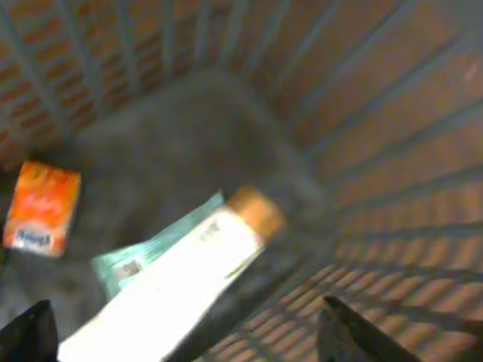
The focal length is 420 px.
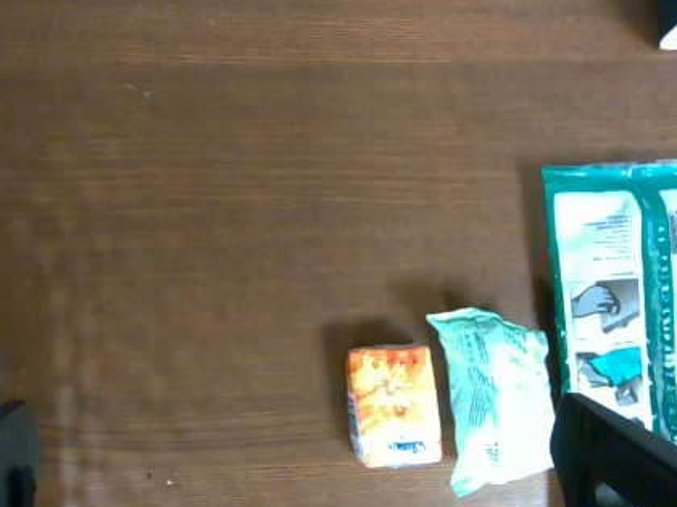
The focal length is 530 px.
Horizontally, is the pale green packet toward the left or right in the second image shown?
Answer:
right
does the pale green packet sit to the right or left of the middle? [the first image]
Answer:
left
